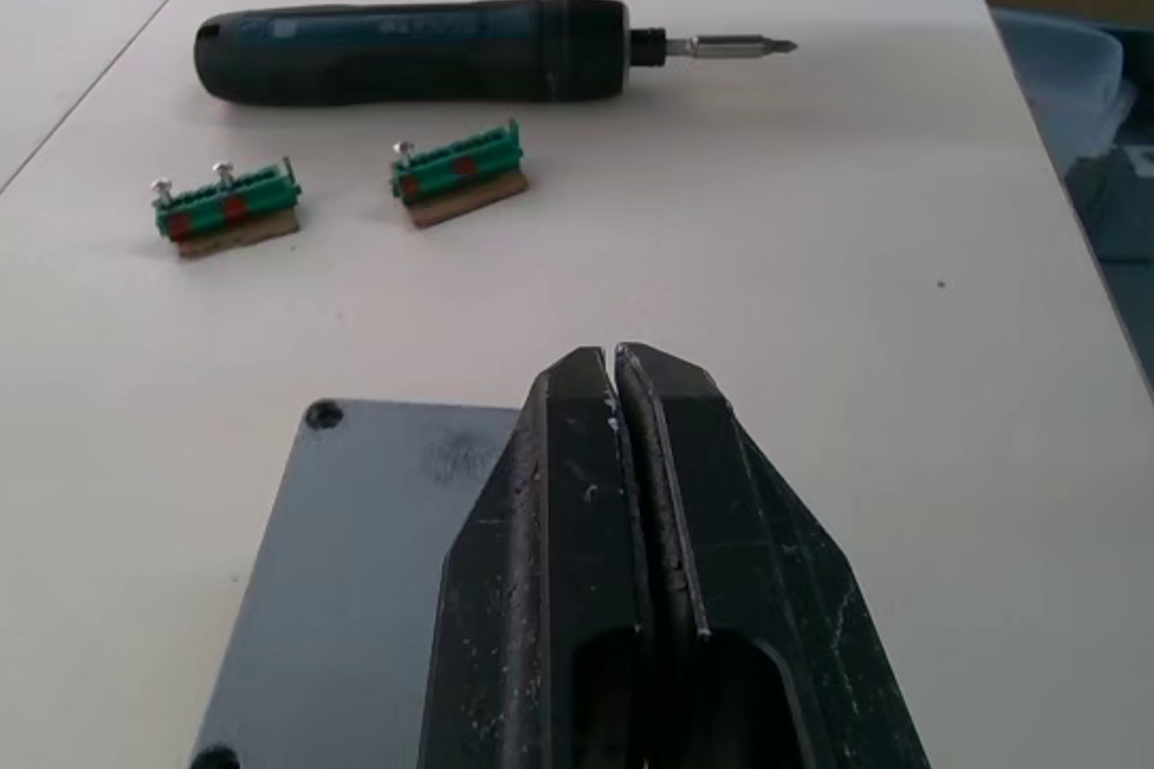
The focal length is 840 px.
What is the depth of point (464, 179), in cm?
29.5
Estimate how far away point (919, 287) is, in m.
0.269
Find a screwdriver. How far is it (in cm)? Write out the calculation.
Position in the image: (508, 49)
Edges: (196, 56), (795, 45)
Size in pixels = sqrt((795 - 196)^2 + (56 - 45)^2) = 599 px
Actual size ≈ 24.2 cm
Depth = focal length * actual size / size in pixels = 840 * 24.2 / 599 = 33.9 cm
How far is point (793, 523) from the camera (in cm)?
6.6
